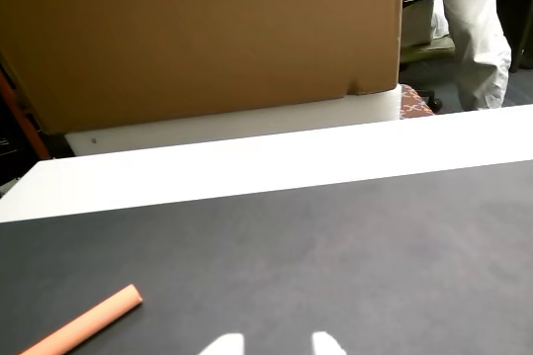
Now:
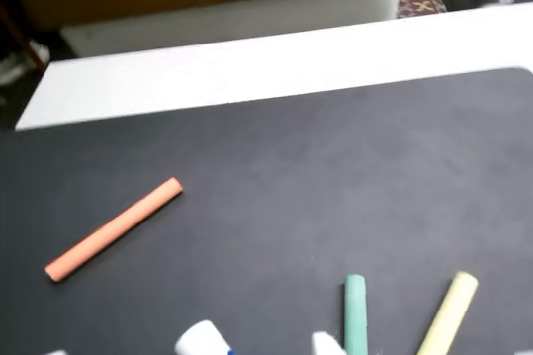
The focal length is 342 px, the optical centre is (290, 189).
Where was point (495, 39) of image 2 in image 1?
[513, 133]
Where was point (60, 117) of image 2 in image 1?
[30, 211]
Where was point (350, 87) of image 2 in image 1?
[358, 179]
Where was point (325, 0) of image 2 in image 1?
[328, 110]
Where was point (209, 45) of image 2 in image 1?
[208, 143]
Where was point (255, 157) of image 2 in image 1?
[245, 256]
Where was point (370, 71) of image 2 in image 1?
[379, 164]
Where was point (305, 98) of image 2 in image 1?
[307, 190]
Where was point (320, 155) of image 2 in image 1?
[327, 254]
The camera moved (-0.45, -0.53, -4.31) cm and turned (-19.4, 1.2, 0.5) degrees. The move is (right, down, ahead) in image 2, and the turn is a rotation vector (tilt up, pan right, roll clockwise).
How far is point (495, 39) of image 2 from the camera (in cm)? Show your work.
In image 1: (513, 133)
Lens distortion: small
Corrected for the turn = (513, 133) rotated by (19.4, -1.2, -0.5) degrees = (529, 1)
Parallax in y = 1 - 39 = -38 px
Pixels from centre = 1 - 189 = -188 px
Depth = (focal length * move down - pixels from centre * move ahead) / parallax = (342 * (-0.53) - (-188) * (-4.31)) / (-38) = (-181.26 - 810.28) / (-38) = -991.54 / (-38) = 26.1 cm
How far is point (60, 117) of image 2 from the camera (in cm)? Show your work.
In image 1: (30, 211)
Lens distortion: small
Corrected for the turn = (30, 211) rotated by (19.4, -1.2, -0.5) degrees = (9, 95)
Parallax in x = 9 - 60 = -51 px
Pixels from centre = 9 - 290 = -281 px
Depth = (focal length * move right - pixels from centre * move ahead) / parallax = (342 * (-0.45) - (-281) * (-4.31)) / (-51) = (-153.9 - 1211.11) / (-51) = -1365.01 / (-51) = 26.8 cm
